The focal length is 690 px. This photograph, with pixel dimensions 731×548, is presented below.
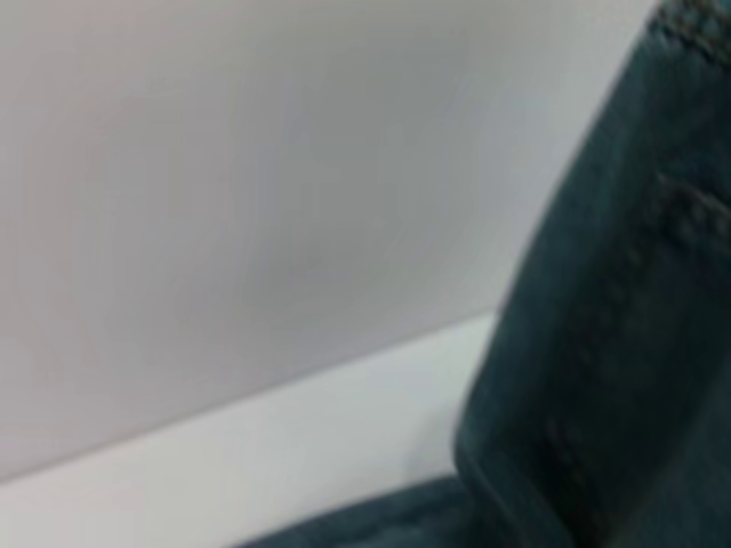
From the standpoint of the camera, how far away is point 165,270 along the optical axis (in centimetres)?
30.9

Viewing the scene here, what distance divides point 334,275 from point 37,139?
157 millimetres

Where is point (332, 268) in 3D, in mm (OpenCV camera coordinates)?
(-13, -4, 361)

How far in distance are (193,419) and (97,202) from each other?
12.7cm

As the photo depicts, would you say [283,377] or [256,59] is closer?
[256,59]

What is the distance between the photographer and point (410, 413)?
0.358 metres

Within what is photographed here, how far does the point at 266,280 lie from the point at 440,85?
0.423 feet

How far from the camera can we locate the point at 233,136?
0.977 feet

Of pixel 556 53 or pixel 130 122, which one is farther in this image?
pixel 556 53

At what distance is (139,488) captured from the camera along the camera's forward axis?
0.310 metres

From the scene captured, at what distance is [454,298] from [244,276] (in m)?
0.145

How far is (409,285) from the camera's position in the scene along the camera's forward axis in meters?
0.397

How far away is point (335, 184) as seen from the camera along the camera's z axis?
33.7cm

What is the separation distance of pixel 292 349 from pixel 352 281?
0.048 meters

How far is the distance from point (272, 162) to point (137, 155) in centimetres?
6.0

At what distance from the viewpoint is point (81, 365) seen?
0.308 meters

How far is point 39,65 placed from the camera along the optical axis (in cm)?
24.7

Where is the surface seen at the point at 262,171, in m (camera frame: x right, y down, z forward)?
(-0.043, -0.047, 0.313)

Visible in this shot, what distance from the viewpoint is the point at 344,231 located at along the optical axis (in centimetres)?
35.4

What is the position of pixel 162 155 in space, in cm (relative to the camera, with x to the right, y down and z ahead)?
(-8.0, -5.0, 28.5)

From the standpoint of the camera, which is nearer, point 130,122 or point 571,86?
point 130,122
